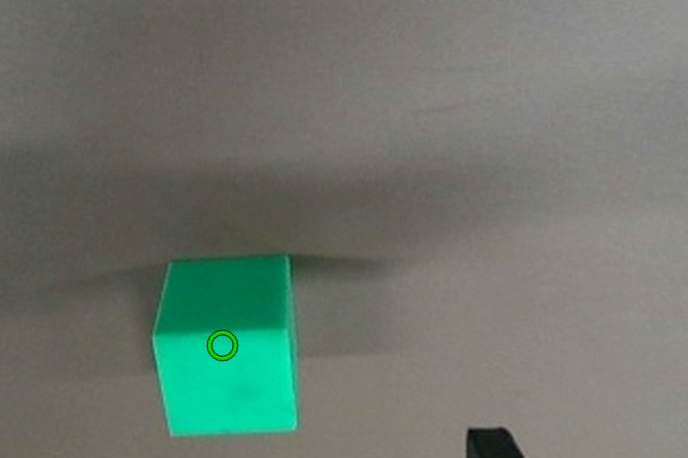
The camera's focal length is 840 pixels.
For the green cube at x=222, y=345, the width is 37 mm.
